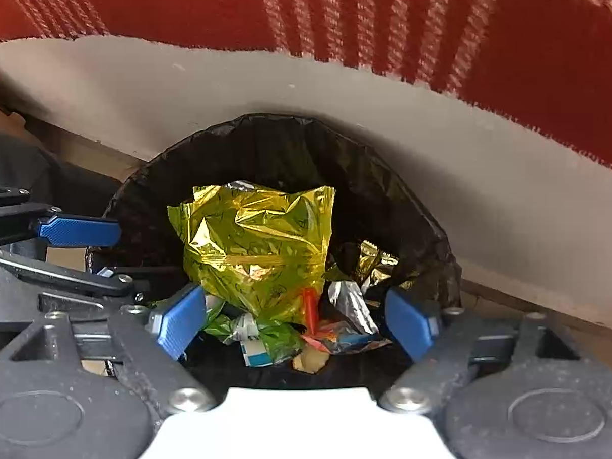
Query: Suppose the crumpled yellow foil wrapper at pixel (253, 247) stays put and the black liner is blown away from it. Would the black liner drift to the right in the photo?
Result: Yes.
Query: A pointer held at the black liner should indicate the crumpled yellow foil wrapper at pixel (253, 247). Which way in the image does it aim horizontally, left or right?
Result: Left.
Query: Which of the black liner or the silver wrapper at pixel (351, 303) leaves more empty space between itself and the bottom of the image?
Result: The black liner.
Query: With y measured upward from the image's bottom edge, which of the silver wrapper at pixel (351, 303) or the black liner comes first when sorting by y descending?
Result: The black liner.
